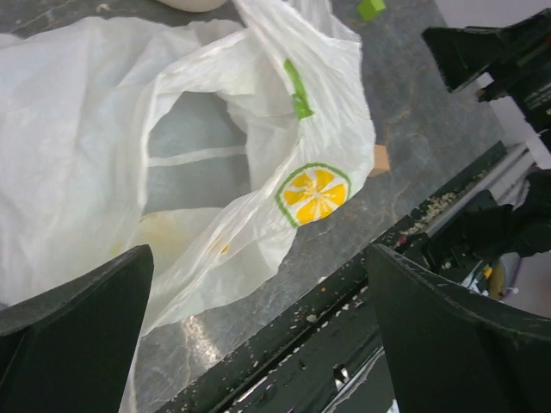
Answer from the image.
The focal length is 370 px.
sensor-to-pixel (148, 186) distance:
31.6 cm
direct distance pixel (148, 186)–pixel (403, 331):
25.7 cm
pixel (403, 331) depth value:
11.4 cm
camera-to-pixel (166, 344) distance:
29.2 cm
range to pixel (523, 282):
57.5 cm
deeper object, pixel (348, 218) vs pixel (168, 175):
pixel (348, 218)
